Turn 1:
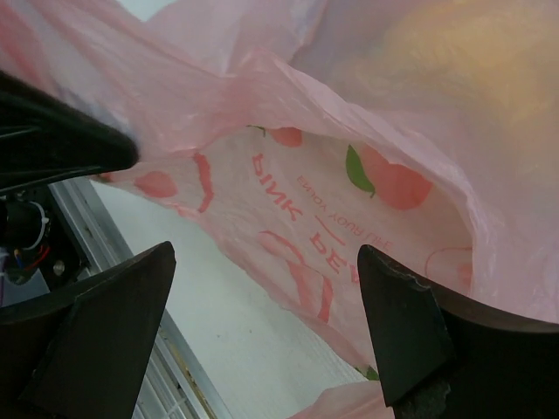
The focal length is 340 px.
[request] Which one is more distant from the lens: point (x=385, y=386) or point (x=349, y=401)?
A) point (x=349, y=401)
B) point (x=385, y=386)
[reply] A
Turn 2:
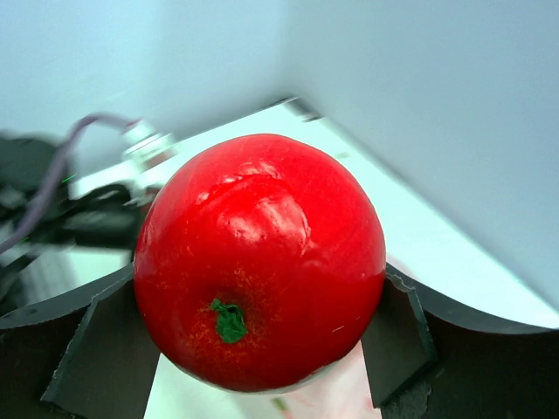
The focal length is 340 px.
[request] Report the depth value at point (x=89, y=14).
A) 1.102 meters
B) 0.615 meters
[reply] B
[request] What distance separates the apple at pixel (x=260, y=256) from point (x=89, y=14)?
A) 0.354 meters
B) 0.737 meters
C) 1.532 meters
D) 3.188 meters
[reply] B
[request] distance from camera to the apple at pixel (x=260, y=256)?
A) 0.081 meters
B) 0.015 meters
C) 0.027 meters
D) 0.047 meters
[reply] A
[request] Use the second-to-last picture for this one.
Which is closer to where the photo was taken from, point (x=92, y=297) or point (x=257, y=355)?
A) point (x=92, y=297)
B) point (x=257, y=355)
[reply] A
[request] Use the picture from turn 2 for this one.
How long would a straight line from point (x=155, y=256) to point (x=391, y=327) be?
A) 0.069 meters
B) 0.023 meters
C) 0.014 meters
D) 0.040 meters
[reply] A
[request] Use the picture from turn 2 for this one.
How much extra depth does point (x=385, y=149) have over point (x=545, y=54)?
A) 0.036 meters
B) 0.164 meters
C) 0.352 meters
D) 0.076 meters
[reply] C
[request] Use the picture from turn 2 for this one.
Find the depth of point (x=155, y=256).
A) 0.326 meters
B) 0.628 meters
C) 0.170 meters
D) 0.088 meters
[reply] D
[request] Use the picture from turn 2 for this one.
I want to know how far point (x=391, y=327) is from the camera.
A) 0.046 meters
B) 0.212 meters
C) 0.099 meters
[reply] C
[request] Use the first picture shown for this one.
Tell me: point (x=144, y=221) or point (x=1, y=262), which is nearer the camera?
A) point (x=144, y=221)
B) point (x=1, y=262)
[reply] A
